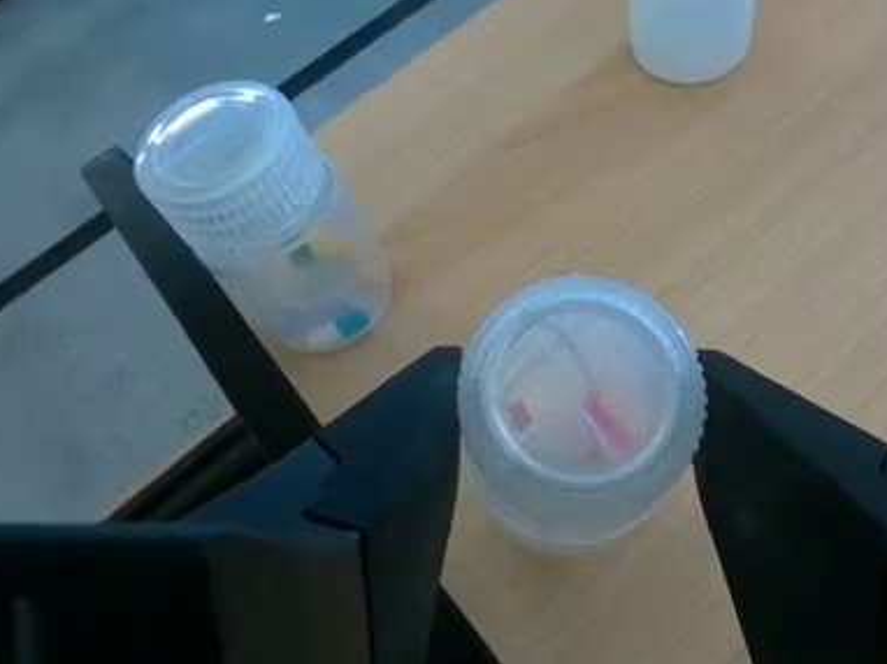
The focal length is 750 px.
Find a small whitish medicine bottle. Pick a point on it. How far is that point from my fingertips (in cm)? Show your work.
Where the fingertips would meet: pixel (580, 389), depth ≈ 11.0 cm
Small whitish medicine bottle: pixel (238, 179), depth ≈ 13.9 cm
Ahead = object depth - fingertip depth = 13.9 - 11.0 = 2.9 cm
Right of the fingertips ≈ -6.0 cm
Down from the fingertips ≈ -3.3 cm
Distance = √(ahead² + right² + down²) = √(2.9² + (-6.0)² + (-3.3)²) = 7.4 cm
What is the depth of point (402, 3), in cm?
182.2
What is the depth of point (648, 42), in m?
0.203
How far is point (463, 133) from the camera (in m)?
0.212
